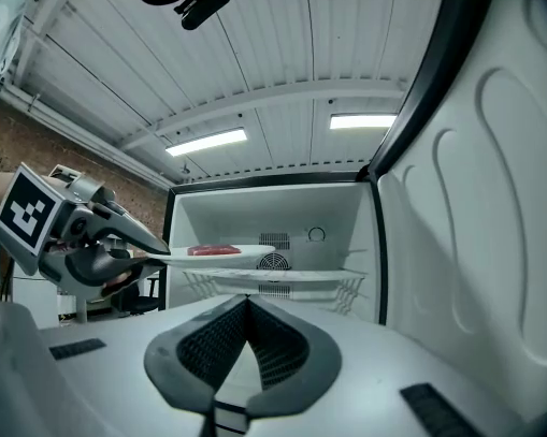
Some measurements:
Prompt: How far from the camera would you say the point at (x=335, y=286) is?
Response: Around 0.414 m.

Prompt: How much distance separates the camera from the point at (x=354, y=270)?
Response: Somewhere near 0.311 m.

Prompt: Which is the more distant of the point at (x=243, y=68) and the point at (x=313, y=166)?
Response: Probably the point at (x=313, y=166).

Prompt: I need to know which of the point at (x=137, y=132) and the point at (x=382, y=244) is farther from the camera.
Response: The point at (x=137, y=132) is further away.

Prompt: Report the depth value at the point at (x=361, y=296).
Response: 0.269 m.

